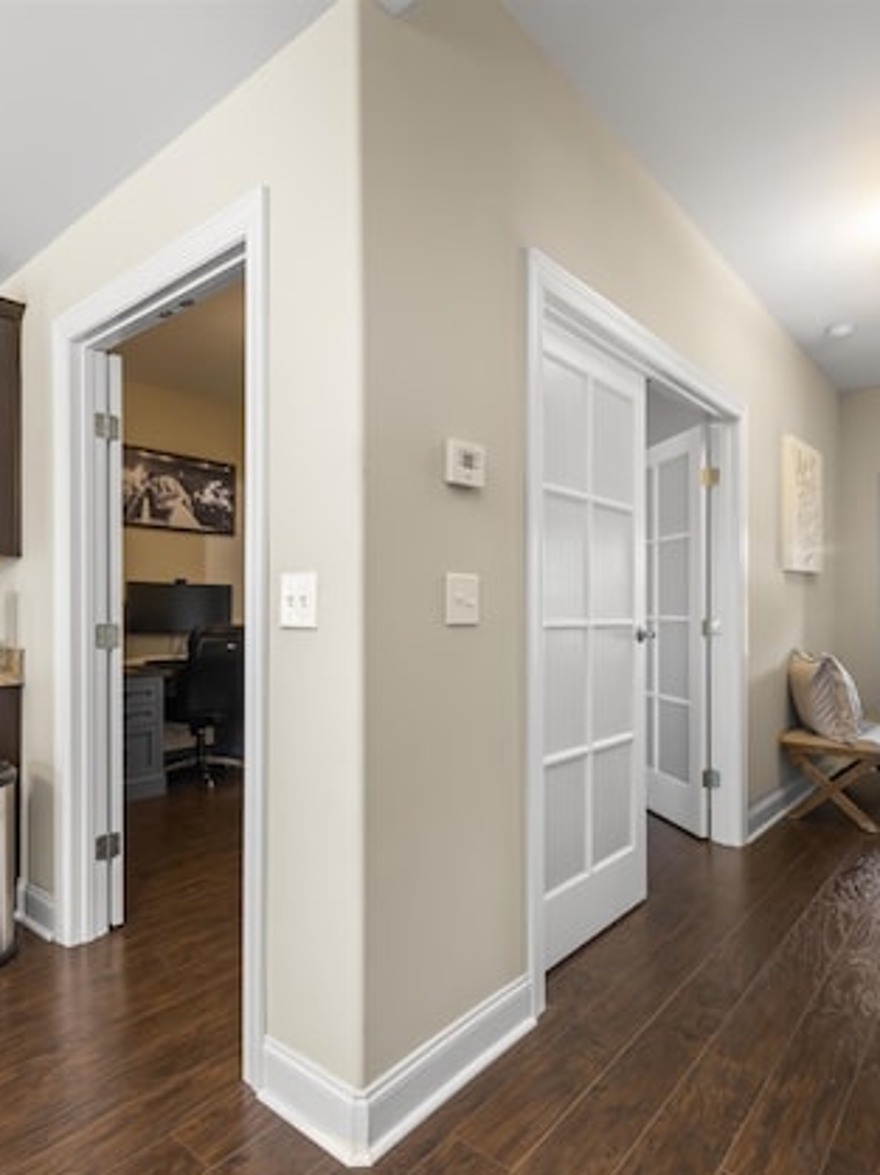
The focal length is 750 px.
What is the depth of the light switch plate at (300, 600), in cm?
163.2
